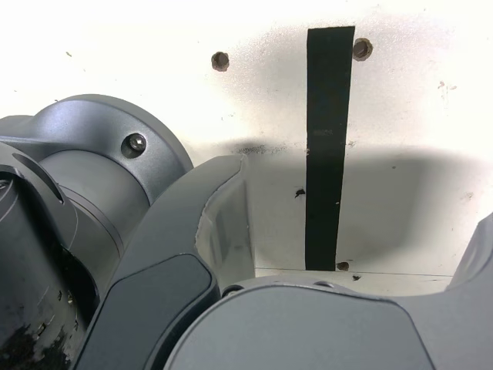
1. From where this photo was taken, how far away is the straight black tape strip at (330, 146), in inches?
It's about 6.2 in away.
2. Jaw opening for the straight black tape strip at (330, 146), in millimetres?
Approximately 20 mm.
